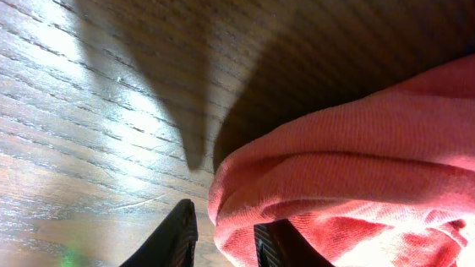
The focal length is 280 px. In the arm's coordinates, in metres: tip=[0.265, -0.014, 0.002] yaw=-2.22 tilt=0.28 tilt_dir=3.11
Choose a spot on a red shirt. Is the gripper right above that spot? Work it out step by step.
Red shirt: pixel (350, 166)
Spot straight below the gripper: (222, 212)
Gap right in the picture ≈ 0.032 m
Gap up in the picture ≈ 0.032 m
Picture right, in the arm's axes = (cos(yaw), sin(yaw)) = (cos(-2.22), sin(-2.22)) = (-0.605, -0.797)
Picture up, in the arm's axes = (-sin(yaw), cos(yaw)) = (0.797, -0.605)
Move = gap right × picture right + gap up × picture up = 0.032 × (-0.605, -0.797) + 0.032 × (0.797, -0.605) = (0.006, -0.045) m
New position = tip + move = (0.265, -0.014) + (0.006, -0.045) = (0.271, -0.059) m
Length of the move = √(0.006² + (-0.045)²) = 0.045 m
Lined up (within 0.02 m)? 0.045 ≥ 0.02, so no
